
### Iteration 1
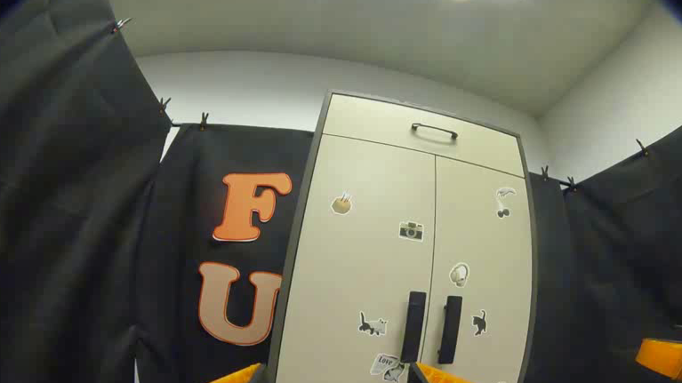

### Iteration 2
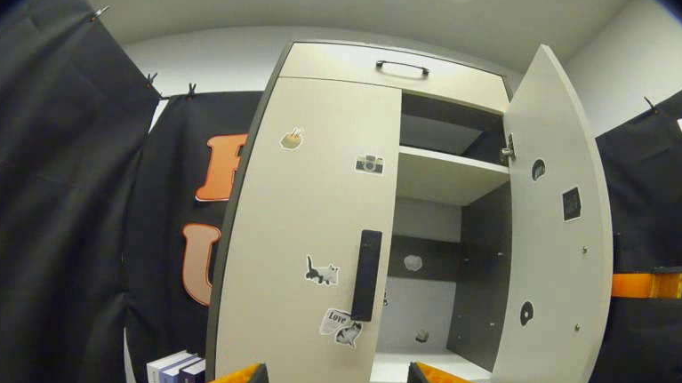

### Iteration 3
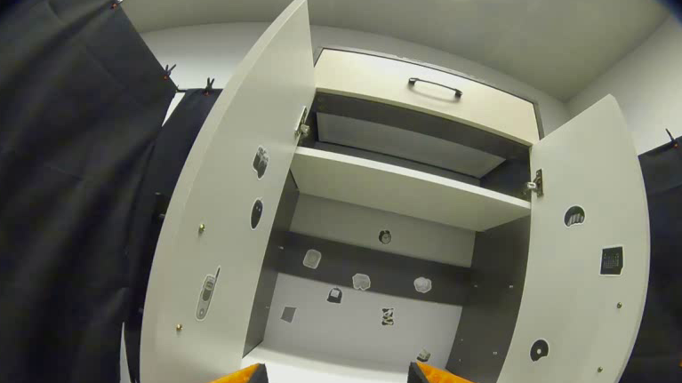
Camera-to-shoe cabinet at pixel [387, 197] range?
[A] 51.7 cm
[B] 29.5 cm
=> B
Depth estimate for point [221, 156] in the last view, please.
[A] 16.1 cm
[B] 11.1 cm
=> B
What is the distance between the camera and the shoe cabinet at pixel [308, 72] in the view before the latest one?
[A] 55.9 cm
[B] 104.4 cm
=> A
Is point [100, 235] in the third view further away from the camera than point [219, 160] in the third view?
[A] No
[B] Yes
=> B
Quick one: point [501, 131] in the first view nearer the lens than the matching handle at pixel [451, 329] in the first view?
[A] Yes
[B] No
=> B
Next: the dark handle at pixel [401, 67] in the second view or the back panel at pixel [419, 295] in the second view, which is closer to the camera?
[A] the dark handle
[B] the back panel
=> A
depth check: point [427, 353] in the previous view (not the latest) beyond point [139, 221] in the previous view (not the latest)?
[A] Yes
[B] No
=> B
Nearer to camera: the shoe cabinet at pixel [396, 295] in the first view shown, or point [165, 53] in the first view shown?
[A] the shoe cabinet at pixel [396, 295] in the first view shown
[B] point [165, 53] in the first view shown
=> A
